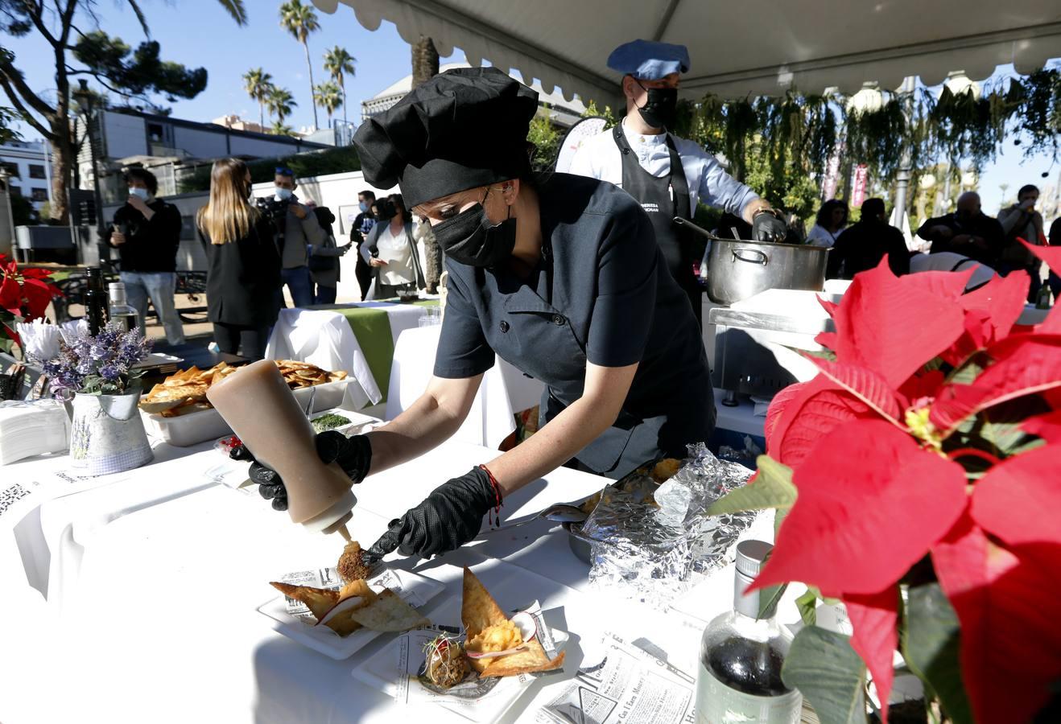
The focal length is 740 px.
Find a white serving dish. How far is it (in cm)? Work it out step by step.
Position in the image: (220, 429)
Opposite edges: (149, 433), (344, 392)
Size in the image = √((344 − 149)² + (433 − 392)²) = 199 px
Actual size ≈ 45.8 cm
Distance from the camera = focal length × actual size / size in the image = 740 × 45.8 / 199 = 170.3 cm
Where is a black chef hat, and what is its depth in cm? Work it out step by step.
Position in the image: (449, 135)
Opposite edges: (362, 166), (536, 105)
Size in the image = √((536 − 362)² + (166 − 105)²) = 184 px
Actual size ≈ 30.9 cm
Distance from the camera = focal length × actual size / size in the image = 740 × 30.9 / 184 = 124.3 cm
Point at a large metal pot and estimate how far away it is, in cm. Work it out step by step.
Position in the image: (759, 267)
Opposite edges: (701, 269), (824, 269)
Size in the image = 824 − 701 = 123 px
Actual size ≈ 34.3 cm
Distance from the camera = focal length × actual size / size in the image = 740 × 34.3 / 123 = 206.4 cm
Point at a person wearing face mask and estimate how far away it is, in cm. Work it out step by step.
Position in the image: (526, 309)
Opposite edges: (476, 71), (560, 499)
Size in the image = √((560 − 476)² + (499 − 71)²) = 436 px
Actual size ≈ 78.9 cm
Distance from the camera = focal length × actual size / size in the image = 740 × 78.9 / 436 = 133.9 cm
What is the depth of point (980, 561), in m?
0.485
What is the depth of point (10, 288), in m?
1.858
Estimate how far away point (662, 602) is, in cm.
102.9
